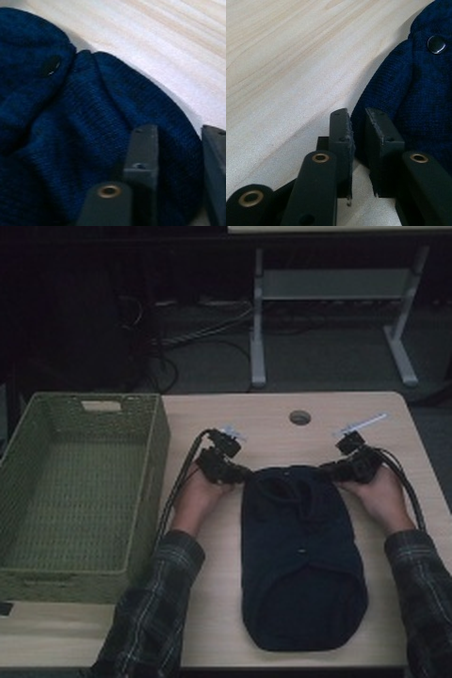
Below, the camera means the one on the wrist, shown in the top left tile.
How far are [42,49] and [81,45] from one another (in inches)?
1.00

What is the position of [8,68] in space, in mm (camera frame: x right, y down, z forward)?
(-46, -20, 133)

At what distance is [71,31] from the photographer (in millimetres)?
163

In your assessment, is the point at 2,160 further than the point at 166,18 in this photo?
No

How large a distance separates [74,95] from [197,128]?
2.01 inches

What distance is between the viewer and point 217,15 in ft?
0.460

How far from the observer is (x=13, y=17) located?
149 mm

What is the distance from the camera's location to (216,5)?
0.143 m

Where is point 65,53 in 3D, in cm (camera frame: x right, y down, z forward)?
(-2.1, -2.7, 13.1)

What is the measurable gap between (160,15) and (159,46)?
0.067 feet

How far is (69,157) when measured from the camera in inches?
3.78

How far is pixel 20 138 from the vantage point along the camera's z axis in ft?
0.341

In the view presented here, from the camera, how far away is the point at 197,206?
0.084 metres

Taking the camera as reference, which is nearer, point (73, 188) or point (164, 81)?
point (73, 188)

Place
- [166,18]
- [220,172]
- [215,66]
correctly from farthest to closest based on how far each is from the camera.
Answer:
[166,18], [215,66], [220,172]

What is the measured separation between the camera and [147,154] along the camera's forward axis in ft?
0.251

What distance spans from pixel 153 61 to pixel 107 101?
0.045 meters

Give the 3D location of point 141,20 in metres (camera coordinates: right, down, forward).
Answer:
(0.016, -0.050, 0.152)

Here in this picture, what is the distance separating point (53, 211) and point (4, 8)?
0.379 ft

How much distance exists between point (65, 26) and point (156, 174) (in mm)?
122

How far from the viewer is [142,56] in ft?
0.465

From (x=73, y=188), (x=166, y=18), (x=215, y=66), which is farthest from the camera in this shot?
(x=166, y=18)
